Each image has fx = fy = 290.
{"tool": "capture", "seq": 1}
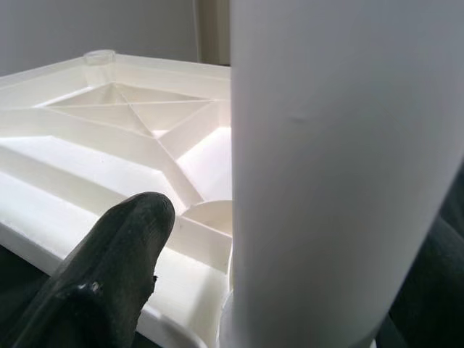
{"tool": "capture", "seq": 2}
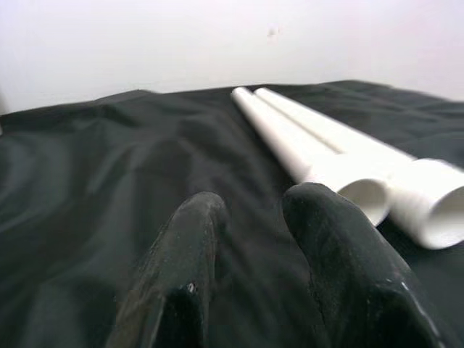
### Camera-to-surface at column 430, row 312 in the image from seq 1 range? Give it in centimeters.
6.1 cm

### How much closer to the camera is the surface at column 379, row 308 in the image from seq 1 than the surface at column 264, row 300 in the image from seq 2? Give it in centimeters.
8.9 cm

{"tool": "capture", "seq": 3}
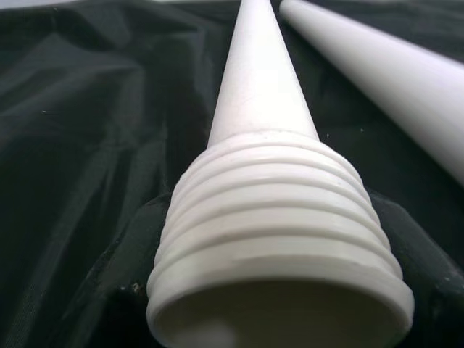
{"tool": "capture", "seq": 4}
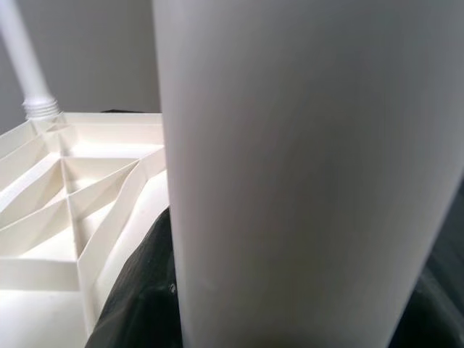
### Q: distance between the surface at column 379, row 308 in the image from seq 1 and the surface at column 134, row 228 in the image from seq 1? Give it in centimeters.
6.0 cm

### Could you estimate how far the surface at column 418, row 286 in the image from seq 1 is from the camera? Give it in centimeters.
6.3 cm

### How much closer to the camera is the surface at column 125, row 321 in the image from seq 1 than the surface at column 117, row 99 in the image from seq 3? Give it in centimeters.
13.9 cm

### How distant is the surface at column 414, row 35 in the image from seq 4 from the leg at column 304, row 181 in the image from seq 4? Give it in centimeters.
2.8 cm

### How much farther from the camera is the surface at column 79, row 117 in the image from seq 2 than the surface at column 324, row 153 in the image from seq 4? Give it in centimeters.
40.0 cm

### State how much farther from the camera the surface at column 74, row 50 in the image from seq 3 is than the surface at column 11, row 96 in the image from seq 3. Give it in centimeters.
8.1 cm

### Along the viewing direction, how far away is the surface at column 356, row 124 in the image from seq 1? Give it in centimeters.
5.0 cm

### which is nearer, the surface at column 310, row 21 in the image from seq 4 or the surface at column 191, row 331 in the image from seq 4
the surface at column 310, row 21 in the image from seq 4

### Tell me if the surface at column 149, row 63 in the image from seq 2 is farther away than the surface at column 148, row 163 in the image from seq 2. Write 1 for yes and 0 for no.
1

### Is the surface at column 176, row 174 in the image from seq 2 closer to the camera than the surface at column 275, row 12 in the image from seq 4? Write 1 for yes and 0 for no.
0

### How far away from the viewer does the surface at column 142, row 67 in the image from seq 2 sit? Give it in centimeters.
50.0 cm

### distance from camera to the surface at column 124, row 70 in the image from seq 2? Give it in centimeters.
49.3 cm

